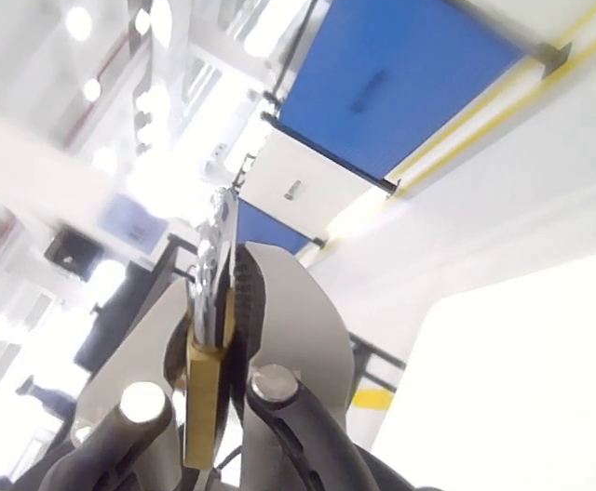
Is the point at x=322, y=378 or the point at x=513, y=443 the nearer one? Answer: point at x=322, y=378
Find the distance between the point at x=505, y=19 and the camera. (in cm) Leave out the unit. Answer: 237.6
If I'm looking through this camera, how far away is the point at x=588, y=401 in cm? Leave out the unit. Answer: 40.1
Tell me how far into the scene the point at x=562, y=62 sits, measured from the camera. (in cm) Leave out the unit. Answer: 233.5
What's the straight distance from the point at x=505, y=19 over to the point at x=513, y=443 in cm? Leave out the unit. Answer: 243.5
